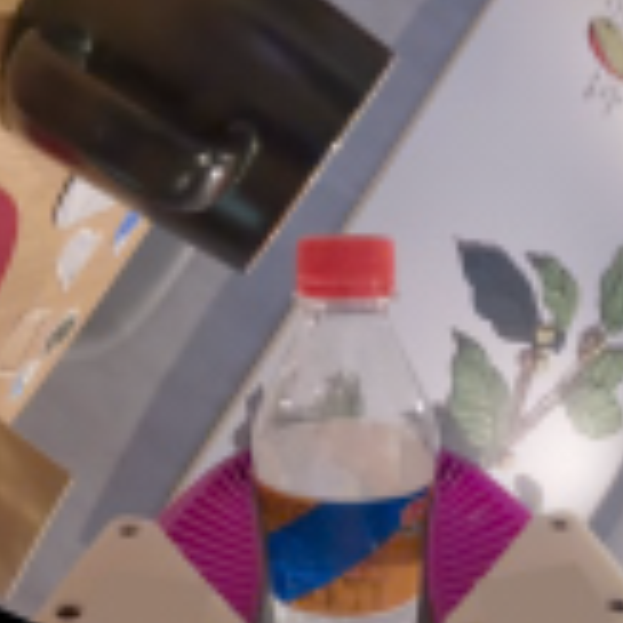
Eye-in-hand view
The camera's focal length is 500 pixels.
Q1. how far away is the point at [48, 214] from the point at [568, 311]
Options: 1.38 meters | 3.59 meters | 2.23 meters
A1. 1.38 meters

Q2. Checking: how far is the point at [568, 311] from my camera right now?
Options: 2.43 meters | 1.30 meters | 0.70 meters | 4.53 meters
A2. 1.30 meters

Q3. Of the point at [48, 540] and the point at [48, 214], which is a longer way from the camera?
Options: the point at [48, 214] | the point at [48, 540]
A3. the point at [48, 540]

